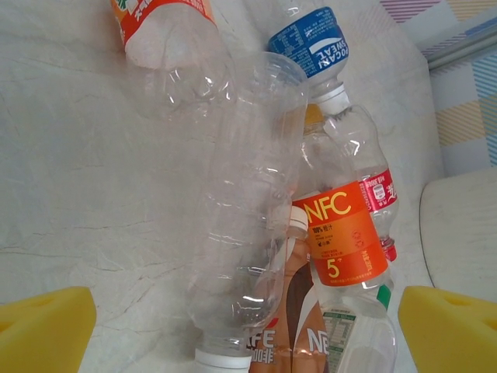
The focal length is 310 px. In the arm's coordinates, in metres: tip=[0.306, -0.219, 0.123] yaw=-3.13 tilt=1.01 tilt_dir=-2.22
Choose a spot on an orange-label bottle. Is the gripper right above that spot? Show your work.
Orange-label bottle: at (347, 254)
Where the gripper would land: (113, 291)
Error right in the picture ≈ 0.155 m
Error up in the picture ≈ 0.023 m
Picture right, in the arm's axes = (cos(yaw), sin(yaw)) = (cos(-3.13), sin(-3.13)) = (-1.000, -0.012)
Picture up, in the arm's axes = (-sin(yaw), cos(yaw)) = (0.012, -1.000)
Move = error right × picture right + error up × picture up = 0.155 × (-1.000, -0.012) + 0.023 × (0.012, -1.000) = (-0.155, -0.025) m
Goal = tip + move = (0.306, -0.219) + (-0.155, -0.025) = (0.151, -0.244) m
Length of the move = √((-0.155)² + (-0.025)²) = 0.157 m
Lined up (within 0.02 m)? 0.157 ≥ 0.02, so no
